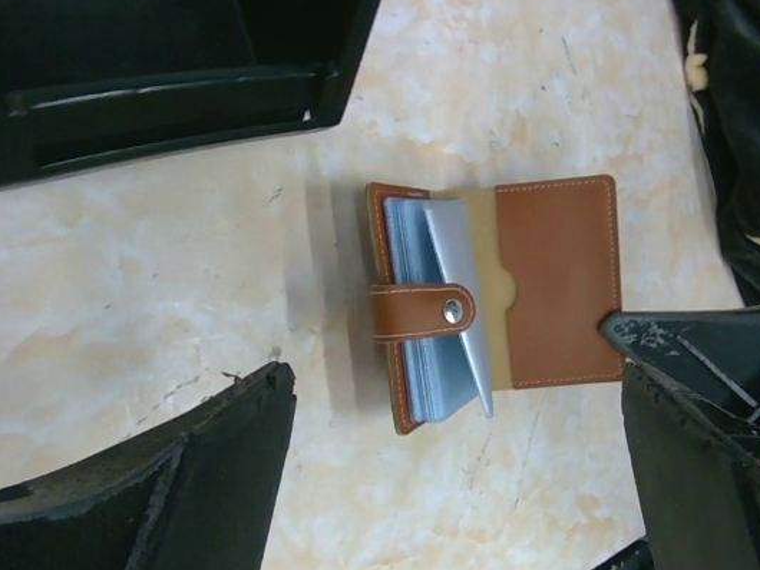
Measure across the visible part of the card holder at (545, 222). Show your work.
Real size ~ 10.0 cm
Edge pixels: (491, 188), (501, 388)
Size in the image = sqrt((501 - 491)**2 + (388 - 188)**2) = 200 px
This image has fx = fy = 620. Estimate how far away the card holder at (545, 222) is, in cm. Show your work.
Distance from the camera = focal length * real size / size in the image = 620 * 10.0 / 200 = 31.0 cm
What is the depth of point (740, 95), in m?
0.49
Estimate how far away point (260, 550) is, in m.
0.12
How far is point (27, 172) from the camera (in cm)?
16.2
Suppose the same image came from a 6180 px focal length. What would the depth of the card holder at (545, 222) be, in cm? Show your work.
Distance from the camera = focal length * real size / size in the image = 6180 * 10.0 / 200 = 309.0 cm
